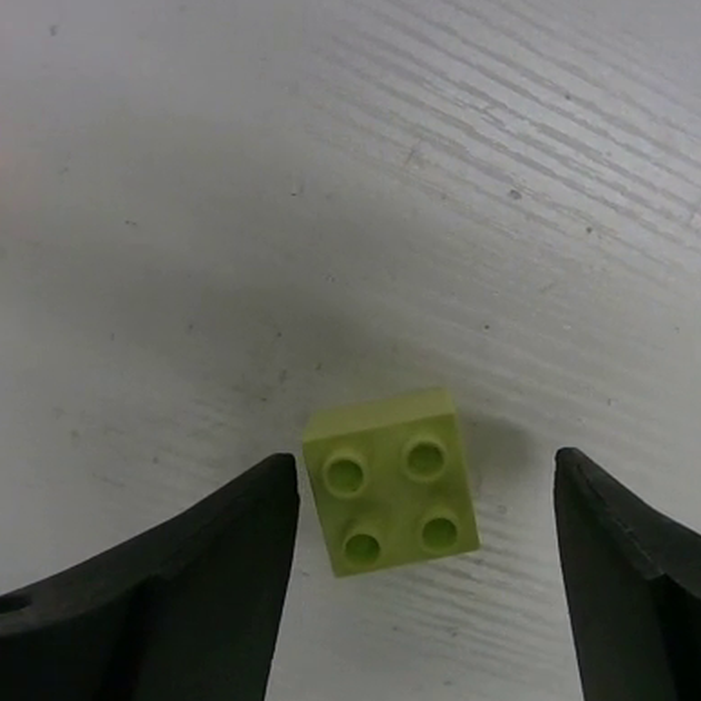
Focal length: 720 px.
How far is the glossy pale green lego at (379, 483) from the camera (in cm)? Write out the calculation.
Actual size ≈ 3.0 cm
Opposite edges: (315, 496), (464, 467)
Size in pixels = √((464 - 315)² + (496 - 467)²) = 152 px
Depth = focal length × actual size / size in pixels = 720 × 3.0 / 152 = 14.2 cm
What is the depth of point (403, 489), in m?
0.14
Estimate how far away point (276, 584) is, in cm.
12.7
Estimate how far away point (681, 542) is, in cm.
9.4
